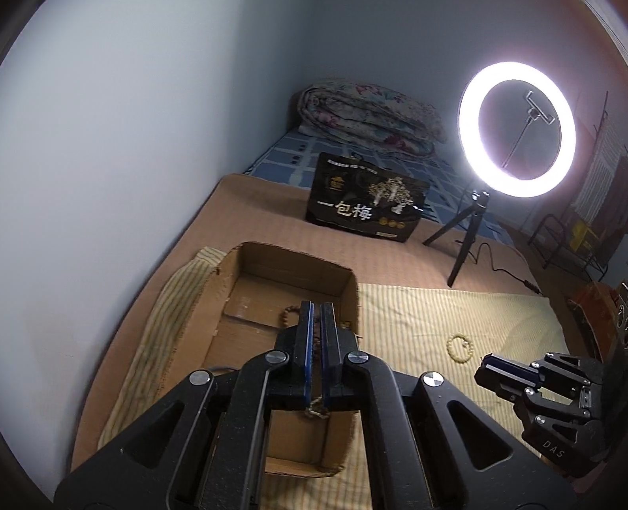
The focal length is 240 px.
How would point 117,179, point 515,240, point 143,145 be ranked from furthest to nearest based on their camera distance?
point 515,240, point 143,145, point 117,179

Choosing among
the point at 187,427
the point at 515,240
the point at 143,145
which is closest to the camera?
the point at 187,427

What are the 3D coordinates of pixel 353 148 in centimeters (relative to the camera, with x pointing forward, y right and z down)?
(102.2, 17.9, -48.2)

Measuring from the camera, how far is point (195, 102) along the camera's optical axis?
12.48 inches

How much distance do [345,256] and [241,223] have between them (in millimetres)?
205

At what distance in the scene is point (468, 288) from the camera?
446 millimetres

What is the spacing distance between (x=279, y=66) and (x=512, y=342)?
1003 millimetres

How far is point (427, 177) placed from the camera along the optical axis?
971 millimetres

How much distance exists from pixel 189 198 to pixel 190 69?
0.788ft

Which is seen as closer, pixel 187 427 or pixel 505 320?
pixel 187 427

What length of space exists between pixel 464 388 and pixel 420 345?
0.105 meters

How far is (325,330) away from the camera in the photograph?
4.10 inches

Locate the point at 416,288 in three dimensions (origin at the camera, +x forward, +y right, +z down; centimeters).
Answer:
(41.0, 18.4, 6.1)

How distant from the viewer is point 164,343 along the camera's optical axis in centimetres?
24.4

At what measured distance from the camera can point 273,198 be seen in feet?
1.743

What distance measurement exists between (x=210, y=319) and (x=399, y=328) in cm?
26.8

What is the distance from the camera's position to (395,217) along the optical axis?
472 mm

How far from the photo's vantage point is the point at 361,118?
96.9 centimetres

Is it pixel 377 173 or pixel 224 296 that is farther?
pixel 377 173

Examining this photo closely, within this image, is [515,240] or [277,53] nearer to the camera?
[277,53]

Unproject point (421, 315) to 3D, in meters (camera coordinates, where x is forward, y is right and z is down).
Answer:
(0.368, 0.177, 0.101)

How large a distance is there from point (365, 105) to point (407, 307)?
3.043 ft

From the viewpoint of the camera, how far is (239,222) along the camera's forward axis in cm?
44.8
